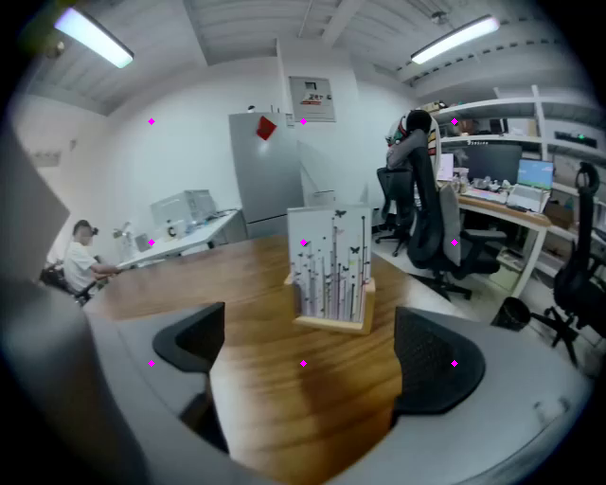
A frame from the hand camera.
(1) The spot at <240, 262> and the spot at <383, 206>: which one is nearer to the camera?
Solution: the spot at <240, 262>
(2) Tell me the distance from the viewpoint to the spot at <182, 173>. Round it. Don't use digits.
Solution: one hundred twenty-eight centimetres
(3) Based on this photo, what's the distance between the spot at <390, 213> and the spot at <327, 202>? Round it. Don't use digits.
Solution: seventy-eight centimetres
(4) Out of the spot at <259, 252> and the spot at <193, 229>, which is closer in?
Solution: the spot at <259, 252>
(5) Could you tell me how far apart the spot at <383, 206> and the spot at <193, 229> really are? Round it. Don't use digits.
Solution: one hundred ninety-nine centimetres
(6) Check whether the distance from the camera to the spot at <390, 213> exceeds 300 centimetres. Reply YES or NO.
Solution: NO
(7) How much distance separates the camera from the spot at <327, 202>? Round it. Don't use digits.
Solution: one hundred sixty-six centimetres
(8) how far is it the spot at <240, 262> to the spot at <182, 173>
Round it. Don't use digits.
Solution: one hundred seventy-seven centimetres
